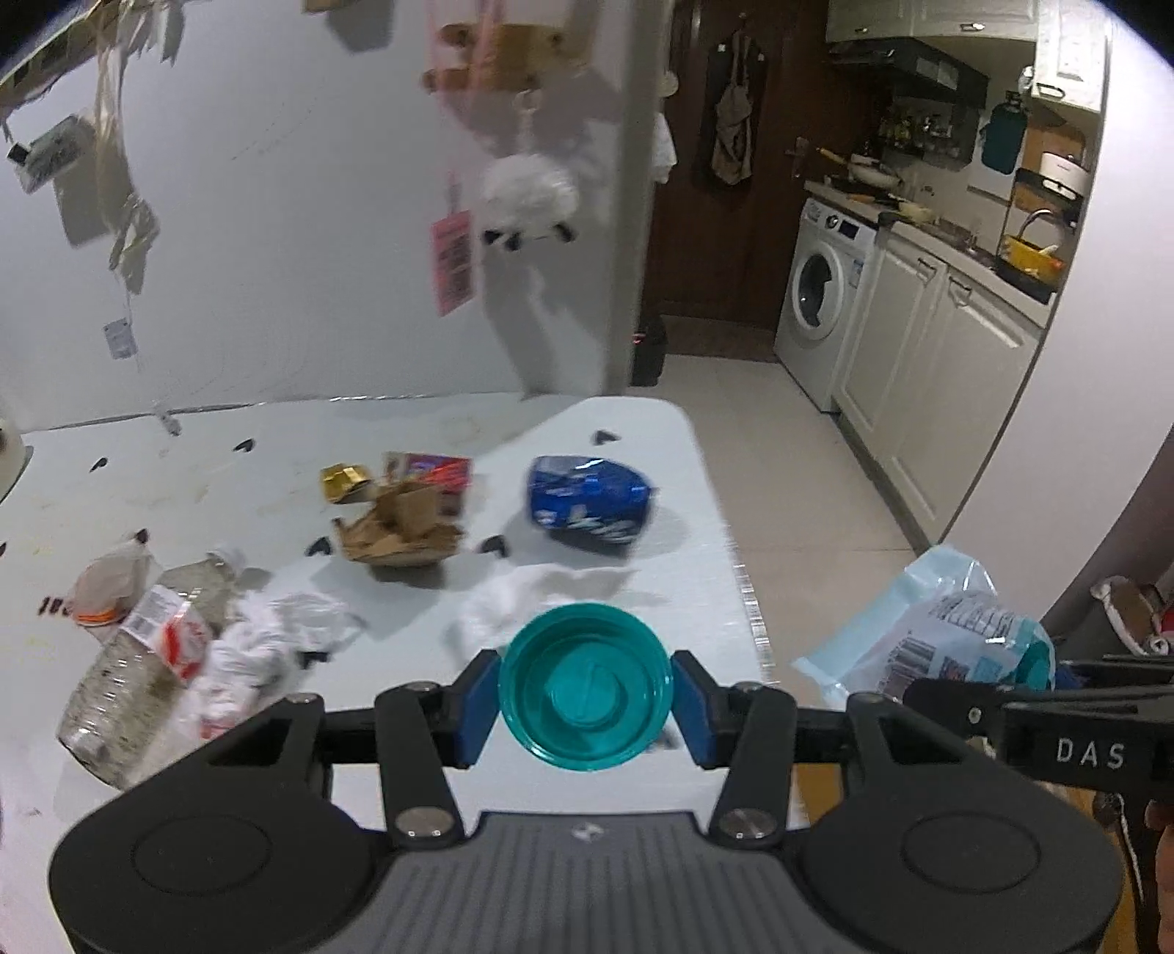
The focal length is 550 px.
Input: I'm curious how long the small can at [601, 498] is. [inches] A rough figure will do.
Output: 4 in.
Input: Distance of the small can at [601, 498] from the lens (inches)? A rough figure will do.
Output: 17 in.
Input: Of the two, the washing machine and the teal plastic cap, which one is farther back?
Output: The washing machine.
